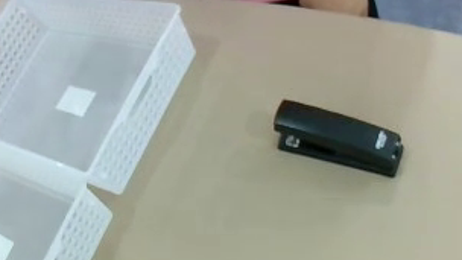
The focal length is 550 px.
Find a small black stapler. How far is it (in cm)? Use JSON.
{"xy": [315, 133], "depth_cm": 47.5}
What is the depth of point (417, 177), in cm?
47.2
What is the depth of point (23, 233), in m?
0.624
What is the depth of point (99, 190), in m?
0.605
